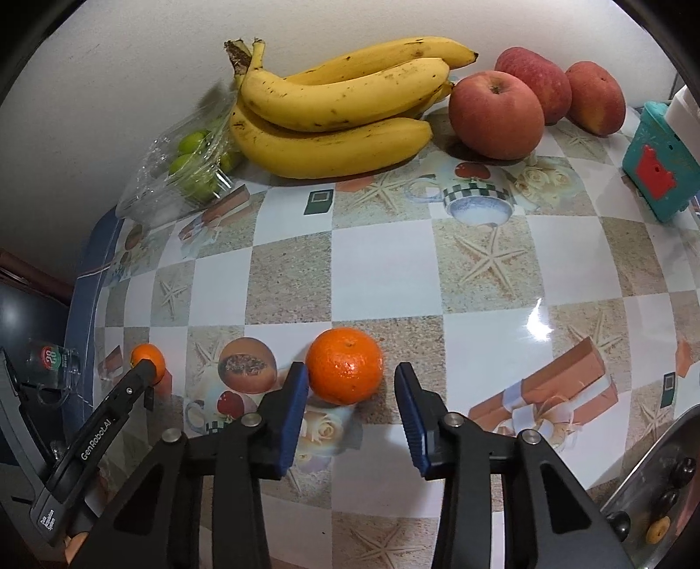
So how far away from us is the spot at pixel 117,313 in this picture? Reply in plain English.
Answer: I'd say 24.7 cm.
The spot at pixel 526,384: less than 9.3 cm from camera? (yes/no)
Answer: No.
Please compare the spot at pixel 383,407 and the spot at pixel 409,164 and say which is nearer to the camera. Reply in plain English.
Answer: The spot at pixel 383,407, I think.
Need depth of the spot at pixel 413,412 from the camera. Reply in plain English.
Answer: 8.0 cm.
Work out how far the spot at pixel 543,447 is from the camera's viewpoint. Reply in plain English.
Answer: 5.3 cm from the camera.
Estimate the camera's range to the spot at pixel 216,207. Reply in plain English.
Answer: Maybe 23.2 cm.
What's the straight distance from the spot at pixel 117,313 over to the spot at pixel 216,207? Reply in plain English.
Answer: The distance is about 19.6 cm.
